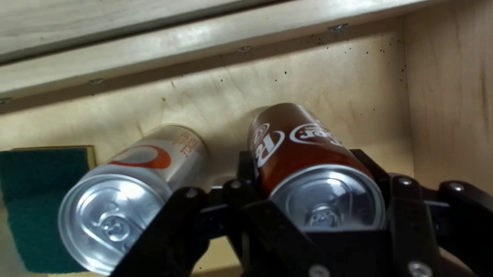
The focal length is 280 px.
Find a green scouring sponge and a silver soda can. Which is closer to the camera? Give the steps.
Green scouring sponge: at (41, 171), depth ~ 23.4 cm
Silver soda can: at (113, 202), depth ~ 13.2 cm
Comparison: 13.2 < 23.4
Answer: silver soda can
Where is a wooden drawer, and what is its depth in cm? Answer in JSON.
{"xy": [389, 76], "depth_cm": 22.4}
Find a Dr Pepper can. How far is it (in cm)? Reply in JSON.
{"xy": [314, 179], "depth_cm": 12.3}
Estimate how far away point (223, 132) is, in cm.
23.6
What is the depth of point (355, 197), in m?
0.126
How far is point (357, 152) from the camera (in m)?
0.159
